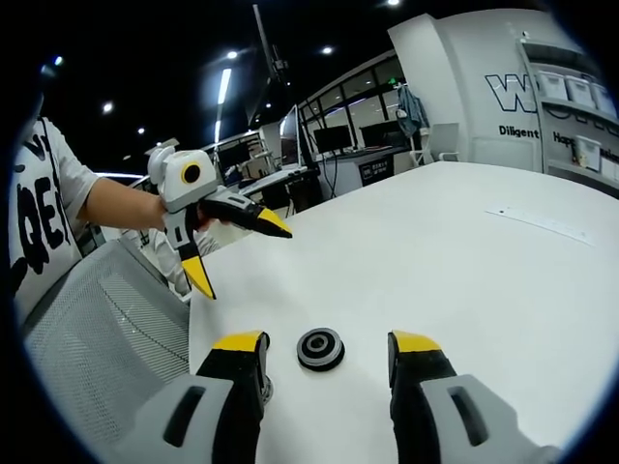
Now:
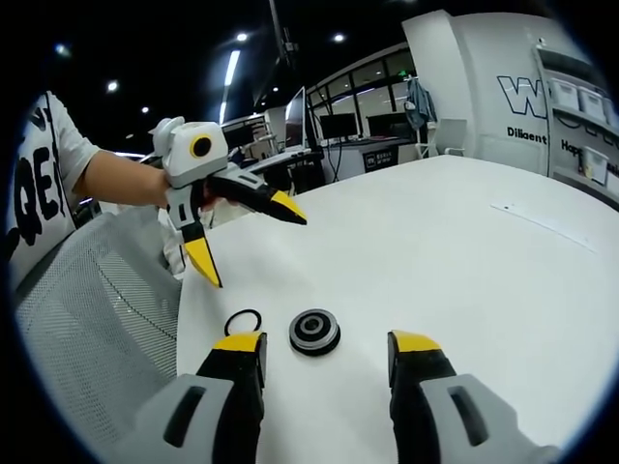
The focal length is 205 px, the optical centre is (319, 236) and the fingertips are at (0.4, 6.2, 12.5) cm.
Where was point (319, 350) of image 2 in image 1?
[325, 366]
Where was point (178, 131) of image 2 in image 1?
[170, 160]
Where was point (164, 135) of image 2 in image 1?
[157, 165]
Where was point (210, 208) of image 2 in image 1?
[205, 229]
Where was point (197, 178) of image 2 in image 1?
[190, 202]
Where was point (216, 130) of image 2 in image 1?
[204, 158]
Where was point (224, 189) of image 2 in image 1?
[216, 211]
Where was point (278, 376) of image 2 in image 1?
[287, 391]
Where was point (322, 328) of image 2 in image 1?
[327, 345]
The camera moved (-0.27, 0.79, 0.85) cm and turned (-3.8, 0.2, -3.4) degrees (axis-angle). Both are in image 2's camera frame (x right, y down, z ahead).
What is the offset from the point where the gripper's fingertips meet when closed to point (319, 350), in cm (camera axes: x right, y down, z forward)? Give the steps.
Match in image 1: (325, 366)
Lens distortion: too large to triangulate
Depth by eye: about 14.9 cm
Right of the camera: about 0.0 cm
Down from the camera: about 9.3 cm
Offset = (right, down, depth) - fingertips = (0.0, 9.3, 14.9) - (0.4, 6.2, 12.5) = (-0.4, 3.1, 2.4) cm
Between the fingers? no
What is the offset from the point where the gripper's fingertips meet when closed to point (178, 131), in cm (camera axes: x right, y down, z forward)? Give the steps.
Match in image 1: (170, 160)
Lens distortion: too large to triangulate
Depth by eye: about 15.8 cm
Right of the camera: about -15.0 cm
Down from the camera: about -11.1 cm
Offset = (right, down, depth) - fingertips = (-15.0, -11.1, 15.8) - (0.4, 6.2, 12.5) = (-15.4, -17.3, 3.3) cm
Between the fingers? no
